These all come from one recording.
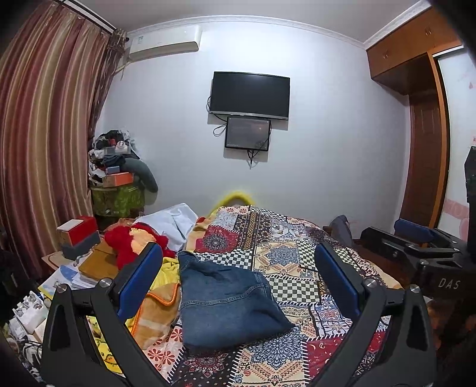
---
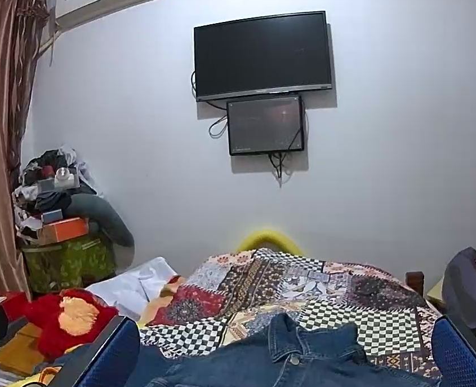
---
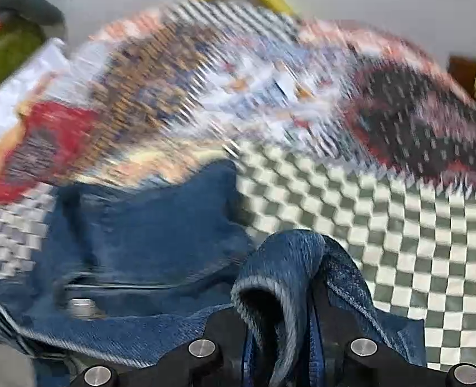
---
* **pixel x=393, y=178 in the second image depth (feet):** 5.6
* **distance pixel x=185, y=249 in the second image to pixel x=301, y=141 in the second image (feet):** 3.1
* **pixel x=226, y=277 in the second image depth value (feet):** 3.5
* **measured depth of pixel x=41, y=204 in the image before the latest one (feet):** 5.9
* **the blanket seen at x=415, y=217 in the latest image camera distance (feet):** 0.9
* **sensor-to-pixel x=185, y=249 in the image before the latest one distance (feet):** 6.8
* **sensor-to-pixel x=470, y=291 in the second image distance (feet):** 4.6
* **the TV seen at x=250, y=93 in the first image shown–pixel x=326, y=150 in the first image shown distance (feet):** 3.1
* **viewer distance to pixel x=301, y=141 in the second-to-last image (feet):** 5.7
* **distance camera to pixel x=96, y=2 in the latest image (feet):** 4.2
